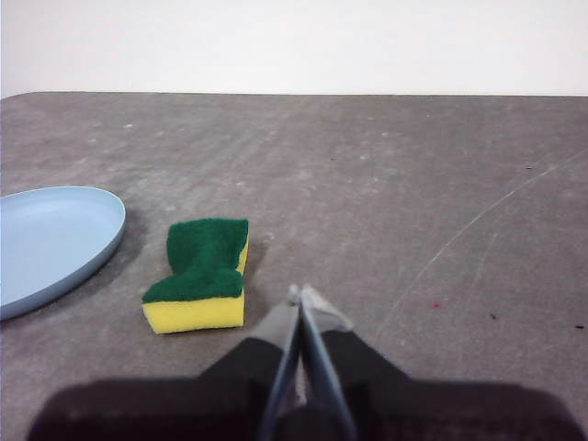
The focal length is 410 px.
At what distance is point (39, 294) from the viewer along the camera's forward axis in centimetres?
30.4

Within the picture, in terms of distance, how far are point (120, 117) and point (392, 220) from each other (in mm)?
560

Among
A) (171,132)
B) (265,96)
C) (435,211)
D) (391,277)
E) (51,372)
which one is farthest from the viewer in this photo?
(265,96)

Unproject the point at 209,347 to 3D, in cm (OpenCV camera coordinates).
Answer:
(-6.3, 8.7, 28.2)

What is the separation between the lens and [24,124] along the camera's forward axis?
74.3cm

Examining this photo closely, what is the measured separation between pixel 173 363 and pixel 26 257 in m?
0.205

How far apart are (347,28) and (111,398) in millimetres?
764

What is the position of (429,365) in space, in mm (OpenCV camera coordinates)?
(80, 91, 260)

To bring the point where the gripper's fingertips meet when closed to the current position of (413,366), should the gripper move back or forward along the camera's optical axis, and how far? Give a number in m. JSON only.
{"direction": "forward", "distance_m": 0.126}

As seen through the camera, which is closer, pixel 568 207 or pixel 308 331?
pixel 308 331

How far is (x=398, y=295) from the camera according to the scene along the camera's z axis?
313mm

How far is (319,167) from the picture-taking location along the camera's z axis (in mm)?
515

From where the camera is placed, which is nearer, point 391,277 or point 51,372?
point 51,372

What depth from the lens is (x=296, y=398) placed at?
0.774 feet

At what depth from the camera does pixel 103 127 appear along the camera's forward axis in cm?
69.8

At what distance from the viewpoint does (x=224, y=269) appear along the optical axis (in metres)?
0.301

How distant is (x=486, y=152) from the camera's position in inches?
20.36

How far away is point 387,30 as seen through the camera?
2.326 feet

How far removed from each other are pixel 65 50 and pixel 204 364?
0.874 m

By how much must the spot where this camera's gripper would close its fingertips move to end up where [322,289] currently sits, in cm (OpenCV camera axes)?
(1.6, 2.9, 19.0)

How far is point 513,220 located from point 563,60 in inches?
17.26

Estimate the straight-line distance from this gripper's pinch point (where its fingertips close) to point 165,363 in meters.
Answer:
0.179

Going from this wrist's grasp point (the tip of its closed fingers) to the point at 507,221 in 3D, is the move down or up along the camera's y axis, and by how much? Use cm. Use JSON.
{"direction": "up", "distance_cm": 2.4}

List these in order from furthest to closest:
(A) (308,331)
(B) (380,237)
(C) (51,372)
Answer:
(B) (380,237) > (C) (51,372) > (A) (308,331)

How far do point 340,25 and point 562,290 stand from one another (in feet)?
1.916

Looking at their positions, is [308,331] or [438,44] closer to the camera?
[308,331]

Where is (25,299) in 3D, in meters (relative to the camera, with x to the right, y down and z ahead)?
(-0.198, 0.057, 0.298)
